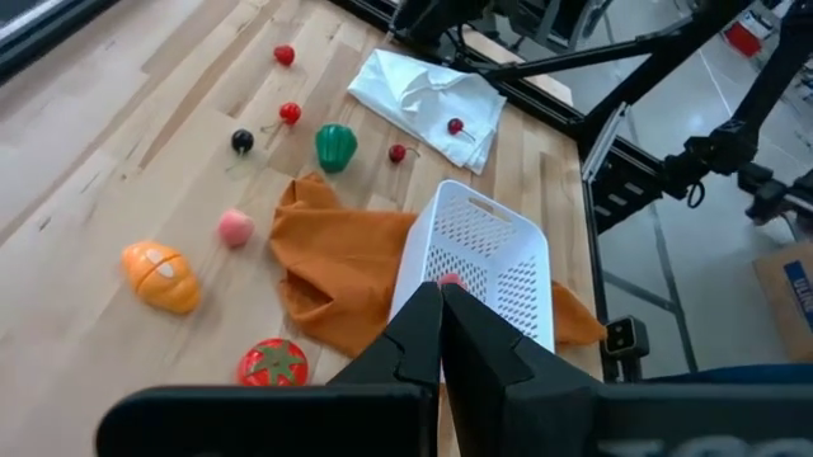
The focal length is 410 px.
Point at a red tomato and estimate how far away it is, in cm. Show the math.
Pixel: (272, 366)
Opposite edges: (240, 361), (306, 361)
Size in the image = 306 - 240 = 66 px
True size ≈ 5.0 cm
Depth = focal length * true size / size in the image = 410 * 5.0 / 66 = 31.1 cm
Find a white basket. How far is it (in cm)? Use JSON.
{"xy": [473, 240], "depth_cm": 51.1}
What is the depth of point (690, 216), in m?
2.900
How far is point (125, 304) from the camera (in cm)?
33.4
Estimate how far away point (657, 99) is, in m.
3.576
